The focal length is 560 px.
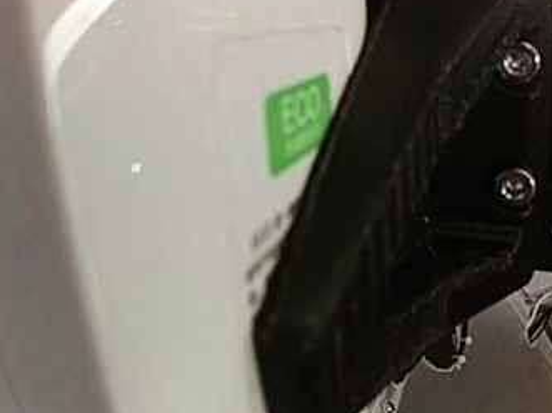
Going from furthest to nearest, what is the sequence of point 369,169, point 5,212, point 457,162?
point 457,162 > point 369,169 > point 5,212

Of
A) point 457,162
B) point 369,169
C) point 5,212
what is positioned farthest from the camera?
point 457,162

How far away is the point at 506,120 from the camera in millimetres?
84

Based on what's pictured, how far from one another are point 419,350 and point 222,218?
3.9 cm

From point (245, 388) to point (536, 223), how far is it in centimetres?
7.3

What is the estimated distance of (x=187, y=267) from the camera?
0.035 meters

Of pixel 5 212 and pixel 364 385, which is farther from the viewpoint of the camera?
pixel 364 385

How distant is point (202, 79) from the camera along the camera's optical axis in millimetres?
35

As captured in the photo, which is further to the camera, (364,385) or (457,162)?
(457,162)

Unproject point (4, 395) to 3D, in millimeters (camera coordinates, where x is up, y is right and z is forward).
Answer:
(-13, -19, 34)

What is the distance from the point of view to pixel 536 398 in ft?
2.020

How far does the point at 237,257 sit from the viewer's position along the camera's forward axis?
0.040m

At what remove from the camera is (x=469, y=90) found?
6.4 cm

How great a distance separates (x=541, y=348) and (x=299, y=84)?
2.477ft

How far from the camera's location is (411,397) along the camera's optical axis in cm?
45.0

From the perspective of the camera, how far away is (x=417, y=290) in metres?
0.066

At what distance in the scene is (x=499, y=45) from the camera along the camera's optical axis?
0.069 meters

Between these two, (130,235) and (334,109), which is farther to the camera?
(334,109)

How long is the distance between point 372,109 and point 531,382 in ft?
2.239

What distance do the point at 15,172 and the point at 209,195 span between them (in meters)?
0.013

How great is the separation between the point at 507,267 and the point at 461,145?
0.071 ft

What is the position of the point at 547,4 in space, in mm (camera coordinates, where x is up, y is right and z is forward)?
(34, 44, 81)

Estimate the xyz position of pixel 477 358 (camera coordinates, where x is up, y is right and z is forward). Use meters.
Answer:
(-0.155, 0.215, 0.552)
